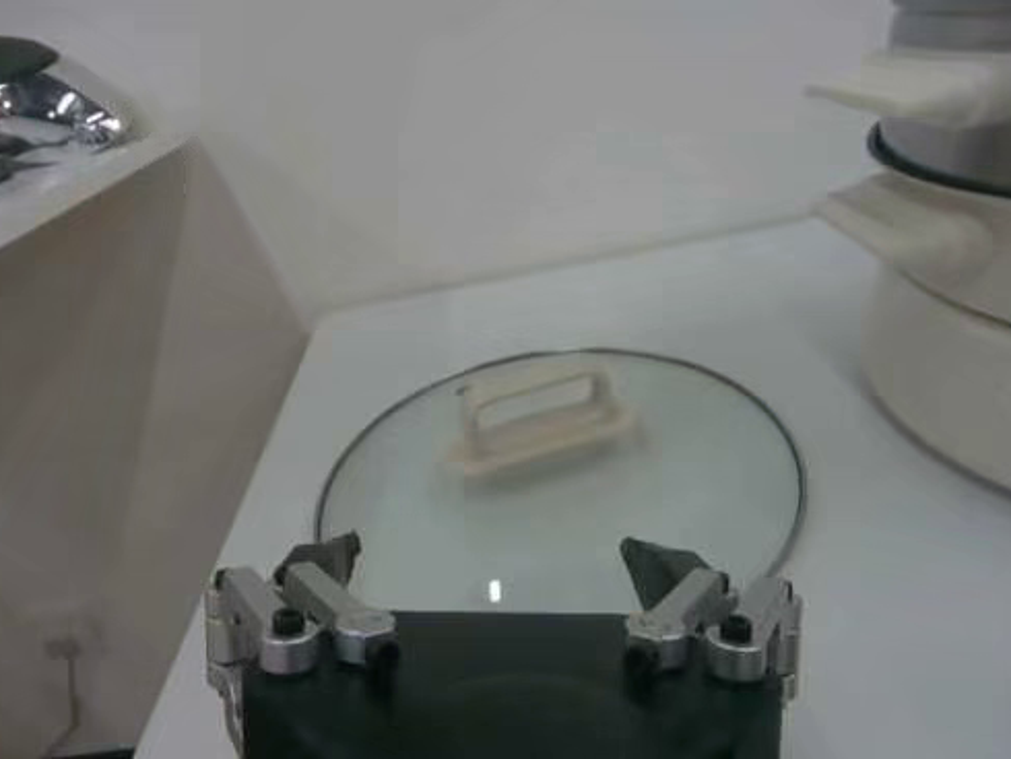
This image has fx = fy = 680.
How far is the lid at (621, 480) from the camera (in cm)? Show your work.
True span ≈ 28.3 cm
Endpoints: (329, 480), (803, 480)
Apparent span = 803 − 329 = 474 px
Distance from the camera = focal length × true span / apparent span = 680 × 28.3 / 474 = 40.6 cm
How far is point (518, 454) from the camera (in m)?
0.384
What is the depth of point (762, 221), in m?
0.660
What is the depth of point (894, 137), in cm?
33.2
